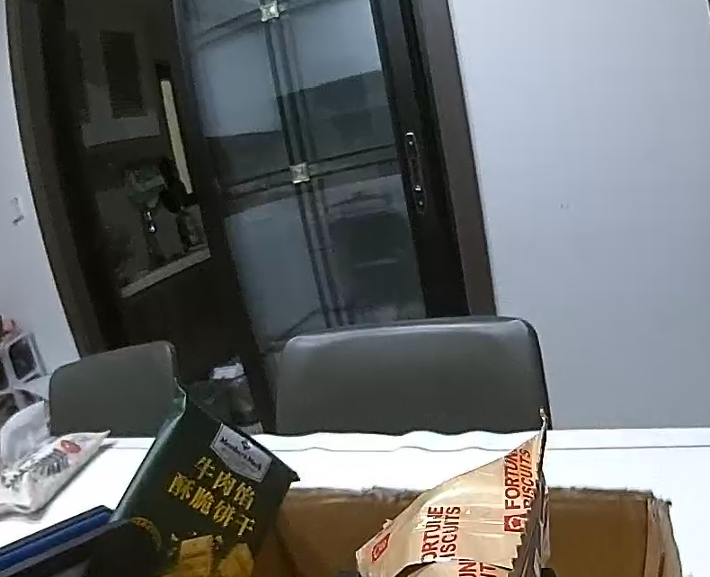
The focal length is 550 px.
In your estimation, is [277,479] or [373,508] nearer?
[277,479]

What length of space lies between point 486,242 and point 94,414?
959 mm

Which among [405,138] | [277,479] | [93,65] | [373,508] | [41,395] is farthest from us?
[93,65]

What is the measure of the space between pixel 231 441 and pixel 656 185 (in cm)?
124.6

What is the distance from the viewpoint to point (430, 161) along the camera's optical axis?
1.417 meters

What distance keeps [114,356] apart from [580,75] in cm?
113.7

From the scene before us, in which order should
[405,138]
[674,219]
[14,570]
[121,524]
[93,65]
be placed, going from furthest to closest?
[93,65]
[405,138]
[674,219]
[121,524]
[14,570]

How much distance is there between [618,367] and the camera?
128.3cm

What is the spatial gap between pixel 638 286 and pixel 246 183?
1132 millimetres

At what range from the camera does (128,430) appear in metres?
0.938

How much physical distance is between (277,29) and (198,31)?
10.92 inches

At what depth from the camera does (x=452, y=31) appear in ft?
3.978

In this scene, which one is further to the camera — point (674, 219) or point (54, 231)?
point (54, 231)

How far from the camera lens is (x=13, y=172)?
72.78 inches

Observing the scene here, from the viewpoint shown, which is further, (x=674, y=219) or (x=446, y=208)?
(x=446, y=208)

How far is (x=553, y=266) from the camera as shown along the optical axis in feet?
4.210

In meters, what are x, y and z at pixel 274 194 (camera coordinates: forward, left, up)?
(1.630, 0.241, 0.285)

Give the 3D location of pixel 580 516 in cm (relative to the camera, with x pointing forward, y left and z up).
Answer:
(24.4, -11.3, -11.2)

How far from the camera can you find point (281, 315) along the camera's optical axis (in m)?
1.751

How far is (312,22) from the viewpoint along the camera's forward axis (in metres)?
1.439

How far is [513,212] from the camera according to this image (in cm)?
128.7

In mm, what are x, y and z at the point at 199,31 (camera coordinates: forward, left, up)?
(1556, 499, 824)

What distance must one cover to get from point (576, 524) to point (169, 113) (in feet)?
12.660
